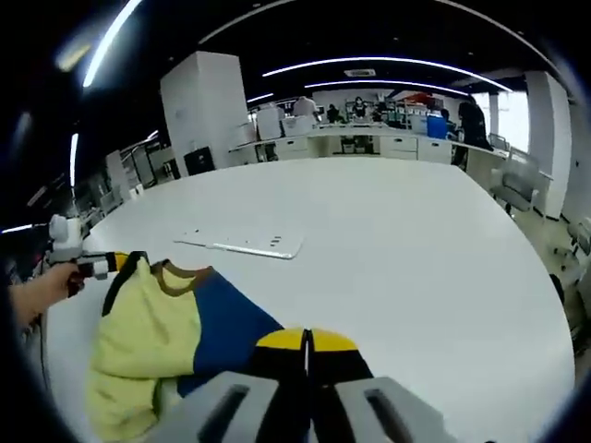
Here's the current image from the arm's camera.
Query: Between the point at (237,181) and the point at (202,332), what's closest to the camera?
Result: the point at (202,332)
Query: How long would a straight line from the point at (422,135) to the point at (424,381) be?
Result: approx. 89 in
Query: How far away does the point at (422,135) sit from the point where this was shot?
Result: approx. 62 in
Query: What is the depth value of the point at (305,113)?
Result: approx. 125 in
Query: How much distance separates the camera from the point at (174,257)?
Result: approx. 12 in
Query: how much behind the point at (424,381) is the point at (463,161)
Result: approx. 73 in
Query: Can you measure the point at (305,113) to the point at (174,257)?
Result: approx. 148 in
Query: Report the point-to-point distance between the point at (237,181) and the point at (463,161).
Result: approx. 118 in
